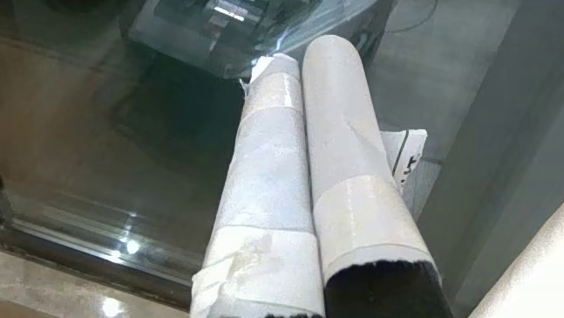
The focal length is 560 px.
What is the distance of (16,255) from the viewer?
3.359 ft

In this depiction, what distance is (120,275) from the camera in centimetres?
98.1

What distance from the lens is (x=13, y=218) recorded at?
100.3 centimetres

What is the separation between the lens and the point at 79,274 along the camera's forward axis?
1005mm

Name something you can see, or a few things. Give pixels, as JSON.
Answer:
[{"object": "balcony door", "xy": [62, 51]}]

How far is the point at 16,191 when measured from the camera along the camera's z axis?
94.1 centimetres

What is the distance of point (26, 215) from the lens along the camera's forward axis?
0.993 m
